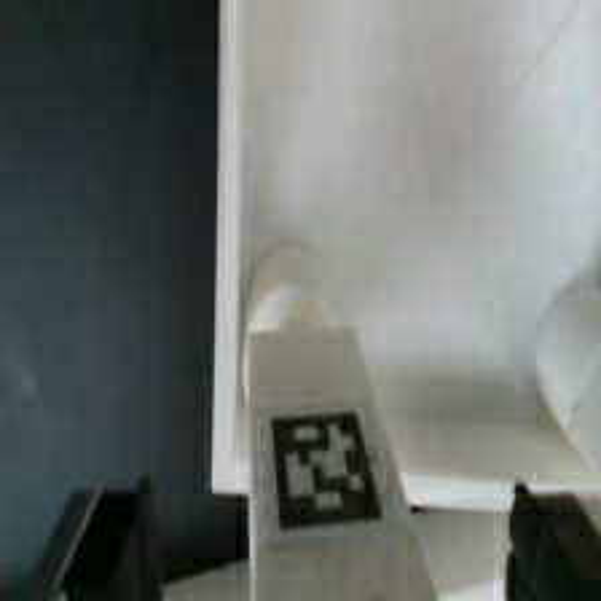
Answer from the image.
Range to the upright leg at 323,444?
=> ~3.7in
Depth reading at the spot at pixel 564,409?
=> ~6.1in
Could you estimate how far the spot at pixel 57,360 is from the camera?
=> ~6.3in
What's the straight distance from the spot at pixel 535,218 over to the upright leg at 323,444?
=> ~4.5in
